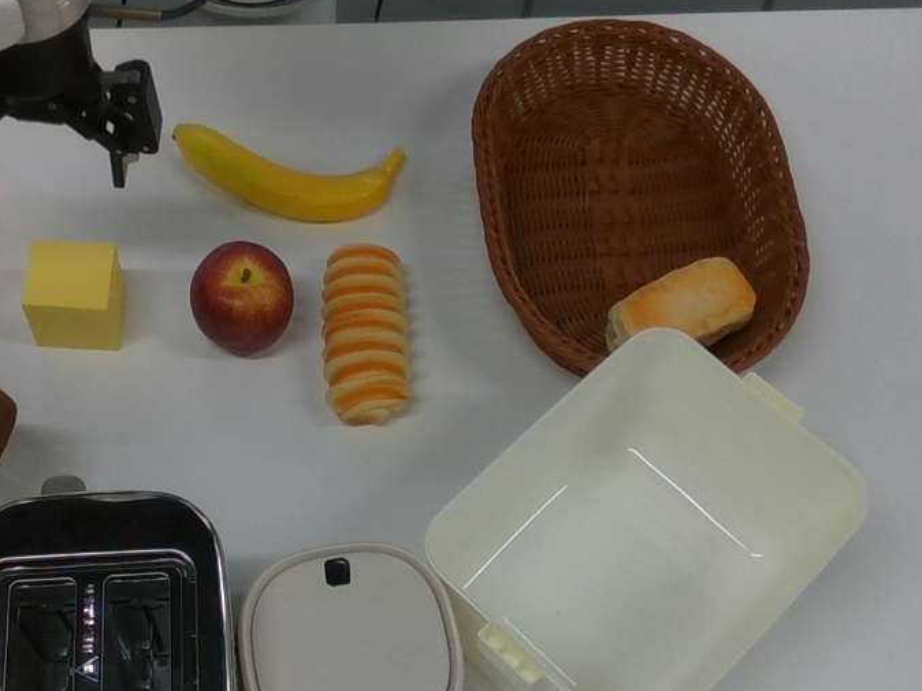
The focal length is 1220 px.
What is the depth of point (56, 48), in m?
0.69
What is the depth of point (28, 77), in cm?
70.6
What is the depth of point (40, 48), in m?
0.69
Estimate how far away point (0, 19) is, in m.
0.65
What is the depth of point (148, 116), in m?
0.78
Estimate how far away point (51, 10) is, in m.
0.66
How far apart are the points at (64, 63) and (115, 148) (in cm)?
9.3
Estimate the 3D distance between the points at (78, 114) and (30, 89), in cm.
5.4
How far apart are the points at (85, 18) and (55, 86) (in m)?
0.04
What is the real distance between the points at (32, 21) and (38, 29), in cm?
0.8
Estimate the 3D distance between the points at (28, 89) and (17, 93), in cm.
0.8
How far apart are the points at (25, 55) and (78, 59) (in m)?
0.04
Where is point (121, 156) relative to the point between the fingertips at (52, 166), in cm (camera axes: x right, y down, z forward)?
5.2, 0.0, -2.6
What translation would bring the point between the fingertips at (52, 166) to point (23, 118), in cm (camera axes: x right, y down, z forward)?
-0.3, -1.4, -6.4
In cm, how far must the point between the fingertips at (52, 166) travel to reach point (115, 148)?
6.7
